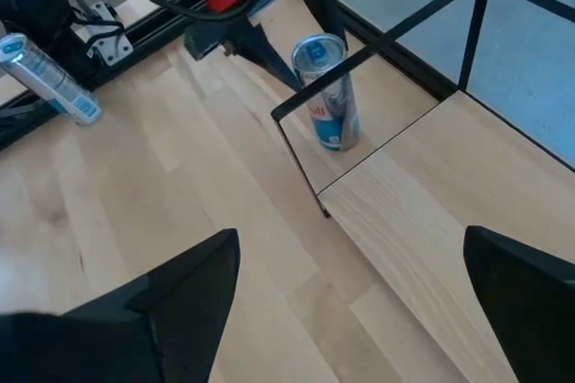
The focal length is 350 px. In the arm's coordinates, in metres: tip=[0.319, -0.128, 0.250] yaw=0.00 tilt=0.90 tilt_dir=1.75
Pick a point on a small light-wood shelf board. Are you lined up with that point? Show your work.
Small light-wood shelf board: at (460, 175)
Going straight down, the gripper lands at: (389, 342)
Offset right in the image ≈ 0.084 m
Offset up in the image ≈ 0.142 m
Image right, in the arm's axes = (cos(yaw), sin(yaw)) = (cos(0.00), sin(0.00)) = (1.000, 0.000)
Image up, in the arm's axes = (-sin(yaw), cos(yaw)) = (0.000, 1.000)
Move = offset right × image right + offset up × image up = 0.084 × (1.000, 0.000) + 0.142 × (0.000, 1.000) = (0.084, 0.142) m
Goal = tip + move = (0.319, -0.128) + (0.084, 0.142) = (0.403, 0.014) m
Distance to move = √(0.084² + 0.142²) = 0.165 m
Lined up (within 0.02 m)? 0.165 ≥ 0.02, so no
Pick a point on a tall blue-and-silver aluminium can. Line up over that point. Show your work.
Tall blue-and-silver aluminium can: at (321, 52)
Going straight down, the gripper lands at: (389, 342)
Offset right in the image ≈ -0.032 m
Offset up in the image ≈ 0.234 m
Image right, in the arm's axes = (cos(yaw), sin(yaw)) = (cos(0.00), sin(0.00)) = (1.000, 0.000)
Image up, in the arm's axes = (-sin(yaw), cos(yaw)) = (0.000, 1.000)
Move = offset right × image right + offset up × image up = -0.032 × (1.000, 0.000) + 0.234 × (0.000, 1.000) = (-0.032, 0.234) m
Goal = tip + move = (0.319, -0.128) + (-0.032, 0.234) = (0.287, 0.106) m
Distance to move = √((-0.032)² + 0.234²) = 0.236 m
Lined up before the move (within 0.02 m)? 0.236 ≥ 0.02, so no
